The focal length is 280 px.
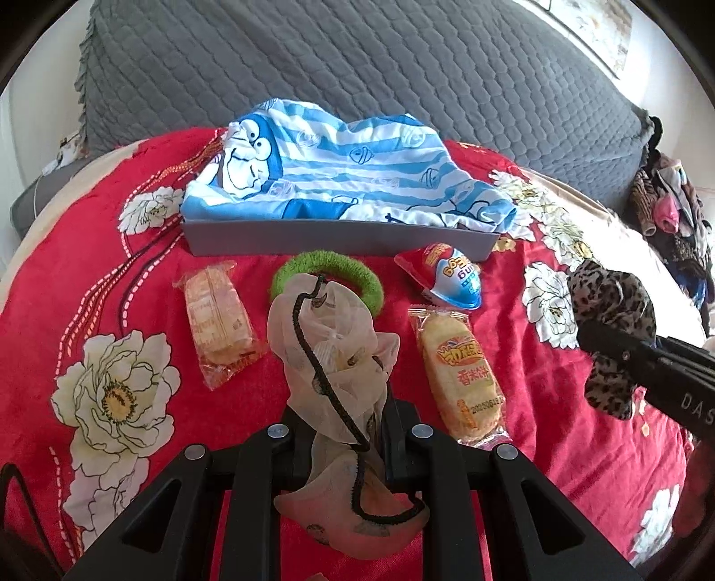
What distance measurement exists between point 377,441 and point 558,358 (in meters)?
0.21

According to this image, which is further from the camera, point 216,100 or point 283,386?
point 216,100

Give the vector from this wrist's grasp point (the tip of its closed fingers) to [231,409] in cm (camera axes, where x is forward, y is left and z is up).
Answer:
(2.2, 7.6, -3.0)

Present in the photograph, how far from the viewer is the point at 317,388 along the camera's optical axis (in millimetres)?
77

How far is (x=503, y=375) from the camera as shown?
18.2 centimetres

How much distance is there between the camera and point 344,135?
34.0cm

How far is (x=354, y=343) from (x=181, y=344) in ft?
0.48

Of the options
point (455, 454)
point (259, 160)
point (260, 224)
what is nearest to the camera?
point (455, 454)

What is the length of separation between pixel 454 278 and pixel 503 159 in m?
0.48

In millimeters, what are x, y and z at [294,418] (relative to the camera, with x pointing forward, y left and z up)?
(83, 19, -36)

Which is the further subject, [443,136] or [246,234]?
[443,136]

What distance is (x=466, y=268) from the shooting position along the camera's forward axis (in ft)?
0.66

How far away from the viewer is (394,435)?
7.8 centimetres

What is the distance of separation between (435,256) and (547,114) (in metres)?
0.83

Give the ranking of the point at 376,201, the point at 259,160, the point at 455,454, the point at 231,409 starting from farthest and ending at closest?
the point at 259,160, the point at 376,201, the point at 231,409, the point at 455,454

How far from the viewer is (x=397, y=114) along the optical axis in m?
0.54

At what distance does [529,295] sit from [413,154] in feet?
0.85

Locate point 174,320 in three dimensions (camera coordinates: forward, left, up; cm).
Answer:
(18.4, 14.1, -1.1)

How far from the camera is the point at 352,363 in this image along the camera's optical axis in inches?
3.58

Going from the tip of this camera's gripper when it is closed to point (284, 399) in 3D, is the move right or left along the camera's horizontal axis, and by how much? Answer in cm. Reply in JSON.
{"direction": "left", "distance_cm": 4.3}

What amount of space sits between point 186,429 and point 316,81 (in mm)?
661

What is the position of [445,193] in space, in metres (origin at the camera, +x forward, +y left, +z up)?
(0.311, -0.115, 0.141)

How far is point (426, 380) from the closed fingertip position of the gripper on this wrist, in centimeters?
6.9

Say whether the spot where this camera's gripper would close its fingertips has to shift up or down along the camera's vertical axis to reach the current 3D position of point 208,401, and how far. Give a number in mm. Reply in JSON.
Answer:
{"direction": "down", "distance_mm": 26}

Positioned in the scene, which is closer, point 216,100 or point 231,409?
point 231,409

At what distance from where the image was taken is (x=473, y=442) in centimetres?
13.8

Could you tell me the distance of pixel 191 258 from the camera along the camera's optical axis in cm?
22.6
